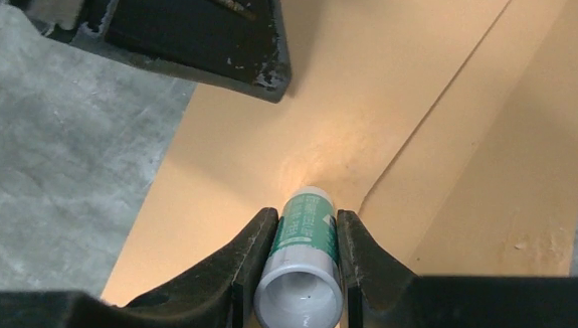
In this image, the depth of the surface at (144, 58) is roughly 4.3 in.
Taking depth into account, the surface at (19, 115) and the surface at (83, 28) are 5.4 in apart.
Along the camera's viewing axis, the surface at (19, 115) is 8.1 in out.
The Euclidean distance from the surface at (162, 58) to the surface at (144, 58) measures 0.2 in.
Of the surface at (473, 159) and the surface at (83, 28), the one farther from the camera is the surface at (473, 159).
